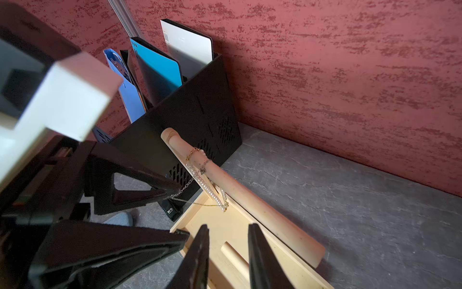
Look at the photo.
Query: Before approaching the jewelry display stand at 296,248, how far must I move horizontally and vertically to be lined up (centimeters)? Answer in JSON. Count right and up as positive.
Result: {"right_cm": 5.9, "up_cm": -5.3}
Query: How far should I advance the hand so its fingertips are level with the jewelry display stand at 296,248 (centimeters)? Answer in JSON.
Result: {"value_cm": 2.5}
